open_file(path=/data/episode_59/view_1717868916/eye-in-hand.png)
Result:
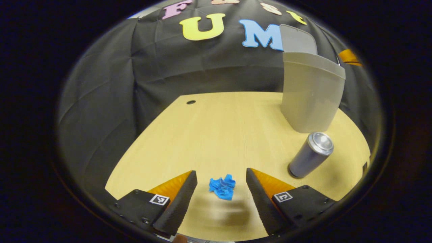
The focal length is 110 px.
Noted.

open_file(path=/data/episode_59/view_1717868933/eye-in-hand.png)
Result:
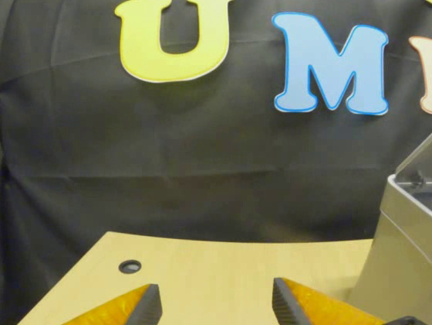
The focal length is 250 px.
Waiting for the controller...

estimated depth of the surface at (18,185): 69cm
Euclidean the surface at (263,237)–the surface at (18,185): 87cm
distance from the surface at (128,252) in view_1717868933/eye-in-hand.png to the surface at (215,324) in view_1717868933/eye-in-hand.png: 32cm
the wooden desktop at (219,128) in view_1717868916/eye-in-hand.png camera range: 37cm
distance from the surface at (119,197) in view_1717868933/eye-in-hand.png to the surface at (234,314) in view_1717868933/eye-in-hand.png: 48cm
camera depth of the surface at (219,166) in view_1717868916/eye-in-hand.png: 24cm
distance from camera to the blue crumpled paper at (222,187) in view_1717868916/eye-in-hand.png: 18cm
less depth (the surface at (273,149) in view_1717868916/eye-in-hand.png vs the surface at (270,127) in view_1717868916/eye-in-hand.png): The surface at (273,149) in view_1717868916/eye-in-hand.png
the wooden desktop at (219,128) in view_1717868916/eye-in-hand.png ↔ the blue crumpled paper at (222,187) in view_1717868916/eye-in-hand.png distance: 22cm
